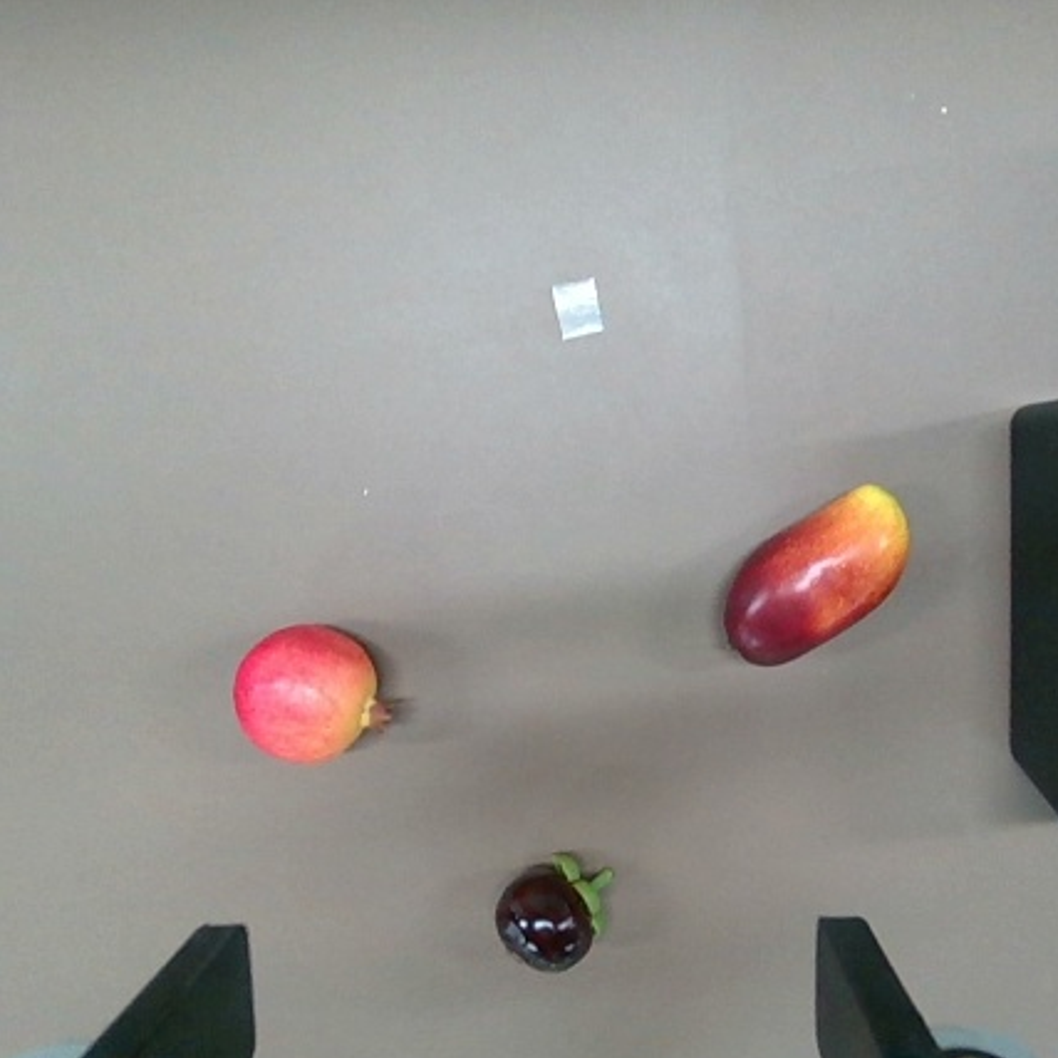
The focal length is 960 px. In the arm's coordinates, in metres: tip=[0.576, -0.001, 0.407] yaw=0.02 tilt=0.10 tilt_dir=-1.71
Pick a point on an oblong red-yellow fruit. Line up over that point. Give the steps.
Oblong red-yellow fruit: at (836, 563)
Where the gripper would land: (593, 559)
Gap right in the image ≈ 0.132 m
Gap up in the image ≈ 0.003 m
Image right, in the arm's axes = (cos(yaw), sin(yaw)) = (cos(0.02), sin(0.02)) = (1.000, 0.020)
Image up, in the arm's axes = (-sin(yaw), cos(yaw)) = (-0.020, 1.000)
Move = gap right × image right + gap up × image up = 0.132 × (1.000, 0.020) + 0.003 × (-0.020, 1.000) = (0.132, 0.006) m
New position = tip + move = (0.576, -0.001) + (0.132, 0.006) = (0.708, 0.005) m
Distance to move = √(0.132² + 0.006²) = 0.132 m
Lined up before moving (within 0.02 m)? 0.132 ≥ 0.02, so no
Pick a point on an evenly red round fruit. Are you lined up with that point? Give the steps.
Evenly red round fruit: at (308, 682)
Where the gripper would land: (593, 559)
Gap right in the image ≈ -0.153 m
Gap up in the image ≈ -0.053 m
Image right, in the arm's axes = (cos(yaw), sin(yaw)) = (cos(0.02), sin(0.02)) = (1.000, 0.020)
Image up, in the arm's axes = (-sin(yaw), cos(yaw)) = (-0.020, 1.000)
Move = gap right × image right + gap up × image up = -0.153 × (1.000, 0.020) + (-0.053) × (-0.020, 1.000) = (-0.152, -0.056) m
New position = tip + move = (0.576, -0.001) + (-0.152, -0.056) = (0.424, -0.057) m
Distance to move = √((-0.152)² + (-0.056)²) = 0.162 m
Lined up (within 0.02 m)? 0.162 ≥ 0.02, so no
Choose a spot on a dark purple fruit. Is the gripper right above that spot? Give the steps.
Dark purple fruit: at (551, 905)
Where the gripper would land: (593, 559)
Gap right in the image ≈ -0.028 m
Gap up in the image ≈ -0.194 m
Image right, in the arm's axes = (cos(yaw), sin(yaw)) = (cos(0.02), sin(0.02)) = (1.000, 0.020)
Image up, in the arm's axes = (-sin(yaw), cos(yaw)) = (-0.020, 1.000)
Move = gap right × image right + gap up × image up = -0.028 × (1.000, 0.020) + (-0.194) × (-0.020, 1.000) = (-0.024, -0.195) m
New position = tip + move = (0.576, -0.001) + (-0.024, -0.195) = (0.552, -0.196) m
Distance to move = √((-0.024)² + (-0.195)²) = 0.196 m
Lined up (within 0.02 m)? 0.196 ≥ 0.02, so no
